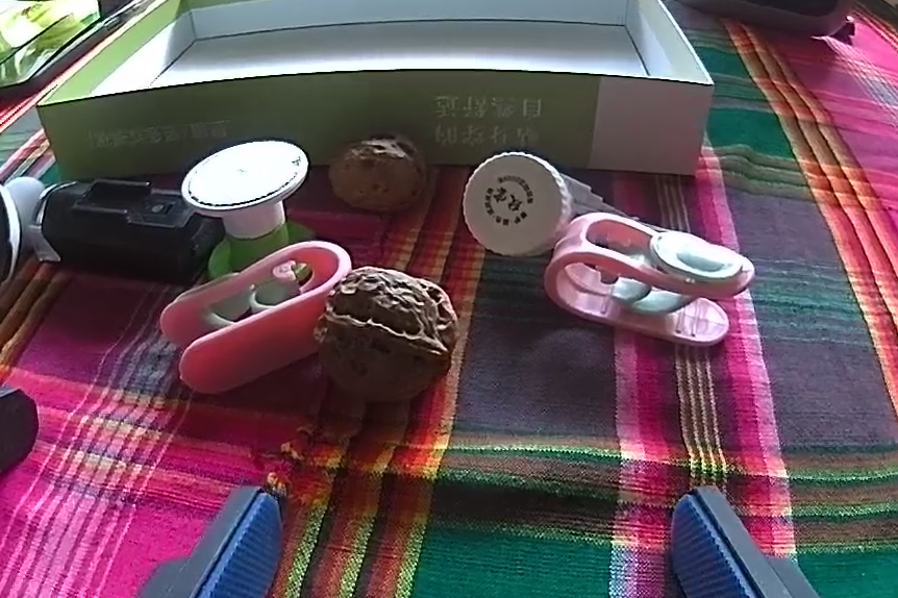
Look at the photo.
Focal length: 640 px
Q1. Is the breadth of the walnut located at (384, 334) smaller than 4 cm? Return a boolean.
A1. True

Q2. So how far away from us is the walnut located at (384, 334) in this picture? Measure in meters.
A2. Approx. 0.127 m

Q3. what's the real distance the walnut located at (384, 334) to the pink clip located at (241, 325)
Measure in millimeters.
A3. Approx. 36 mm

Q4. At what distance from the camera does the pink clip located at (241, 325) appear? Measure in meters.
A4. Approx. 0.138 m

